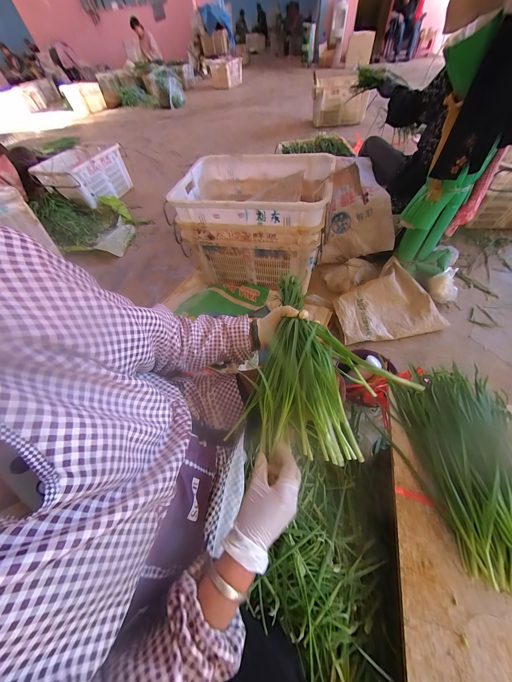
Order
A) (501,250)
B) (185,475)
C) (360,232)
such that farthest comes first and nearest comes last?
(501,250), (360,232), (185,475)

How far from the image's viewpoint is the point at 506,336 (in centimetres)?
106.6

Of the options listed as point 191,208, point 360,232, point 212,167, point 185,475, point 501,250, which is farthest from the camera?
point 501,250

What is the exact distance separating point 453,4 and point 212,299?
57.88 inches

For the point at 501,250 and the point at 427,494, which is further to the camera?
the point at 501,250

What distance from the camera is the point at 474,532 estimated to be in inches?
15.54

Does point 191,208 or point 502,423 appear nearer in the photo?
point 502,423

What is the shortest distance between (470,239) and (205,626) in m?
2.238

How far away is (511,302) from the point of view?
1171 millimetres

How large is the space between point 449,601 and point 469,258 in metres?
1.737

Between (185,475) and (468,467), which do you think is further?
(468,467)

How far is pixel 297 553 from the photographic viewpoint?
0.438 metres

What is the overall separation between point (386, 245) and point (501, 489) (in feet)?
3.994

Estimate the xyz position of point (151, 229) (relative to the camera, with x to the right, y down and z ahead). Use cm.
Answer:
(-84.7, -91.0, 179.2)

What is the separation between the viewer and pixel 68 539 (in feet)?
0.501

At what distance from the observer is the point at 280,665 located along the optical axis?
0.326 meters

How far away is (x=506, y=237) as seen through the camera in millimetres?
1498

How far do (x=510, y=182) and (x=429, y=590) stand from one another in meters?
2.066

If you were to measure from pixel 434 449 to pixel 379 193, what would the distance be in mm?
1300

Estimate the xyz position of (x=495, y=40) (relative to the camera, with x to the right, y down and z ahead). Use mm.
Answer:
(672, -842, 618)

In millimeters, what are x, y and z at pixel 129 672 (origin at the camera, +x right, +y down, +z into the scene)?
(-124, 327, 218)

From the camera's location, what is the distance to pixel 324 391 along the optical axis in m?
0.372

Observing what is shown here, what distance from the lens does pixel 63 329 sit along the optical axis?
0.593 ft
